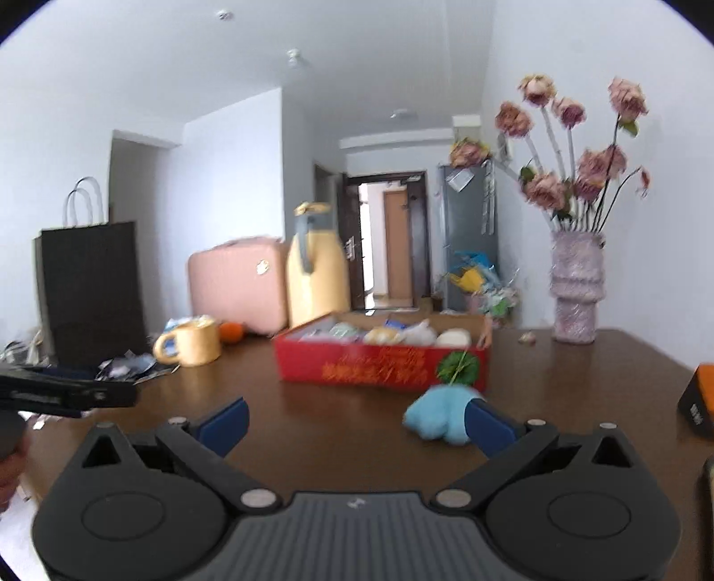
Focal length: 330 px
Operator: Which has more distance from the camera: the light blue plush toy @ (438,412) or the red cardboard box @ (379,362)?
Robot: The red cardboard box
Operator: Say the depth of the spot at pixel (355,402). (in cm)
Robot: About 44.1 centimetres
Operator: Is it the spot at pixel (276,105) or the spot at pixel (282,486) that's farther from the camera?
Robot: The spot at pixel (276,105)
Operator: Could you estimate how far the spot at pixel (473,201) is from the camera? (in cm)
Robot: About 296.4 centimetres
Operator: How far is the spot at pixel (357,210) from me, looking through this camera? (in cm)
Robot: About 484.9 centimetres
